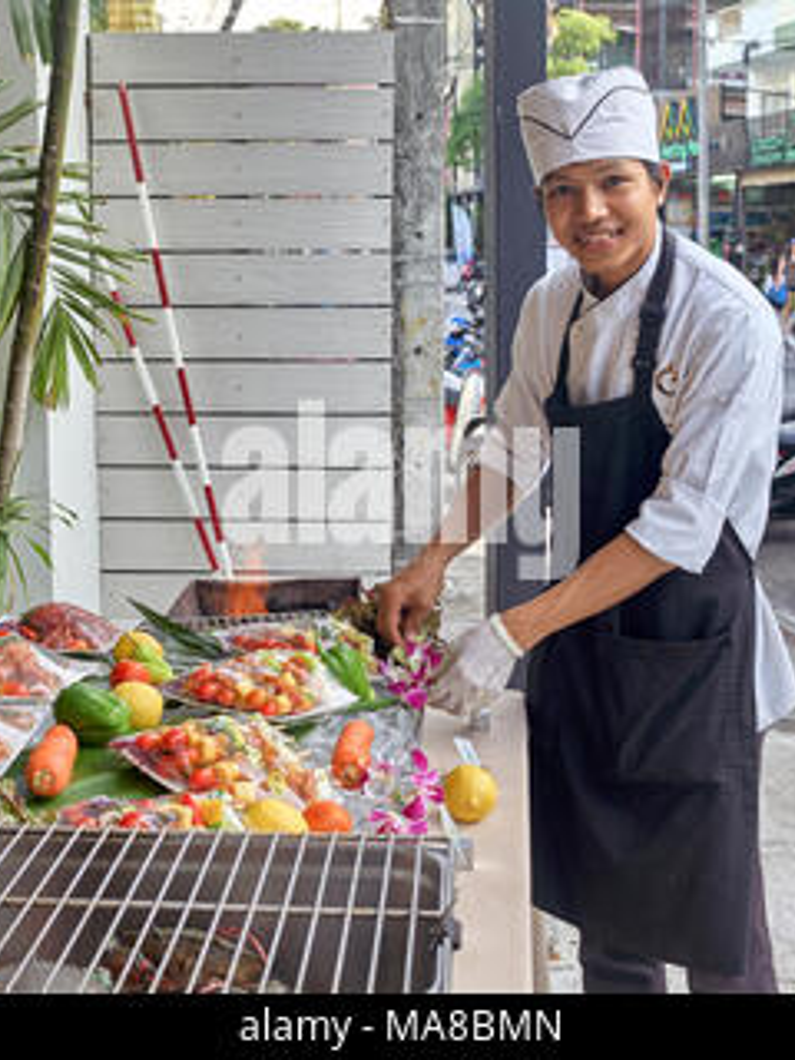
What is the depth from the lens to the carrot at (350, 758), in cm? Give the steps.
Opposite edges: (361, 718), (345, 789)
Physical size across the line of sight ≈ 9.6 cm
Apparent size = √((361 - 345)² + (789 - 718)²) = 73 px
Focal length ≈ 1470 px
Depth = focal length · physical size / apparent size = 1470 · 9.6 / 73 = 193.3 cm
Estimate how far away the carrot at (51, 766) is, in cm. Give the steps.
Opposite edges: (61, 724), (42, 798)
Physical size across the line of sight ≈ 9.8 cm
Apparent size = √((61 - 42)² + (798 - 724)²) = 76 px
Depth = focal length · physical size / apparent size = 1470 · 9.8 / 76 = 189.6 cm
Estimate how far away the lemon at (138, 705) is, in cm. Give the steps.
Opposite edges: (114, 694), (162, 694)
Physical size across the line of sight ≈ 6.8 cm
Apparent size = 162 - 114 = 48 px
Depth = focal length · physical size / apparent size = 1470 · 6.8 / 48 = 208.2 cm
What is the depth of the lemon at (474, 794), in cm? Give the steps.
Opposite edges: (469, 763), (469, 826)
Physical size across the line of sight ≈ 8.0 cm
Apparent size = 826 - 763 = 63 px
Depth = focal length · physical size / apparent size = 1470 · 8.0 / 63 = 186.7 cm
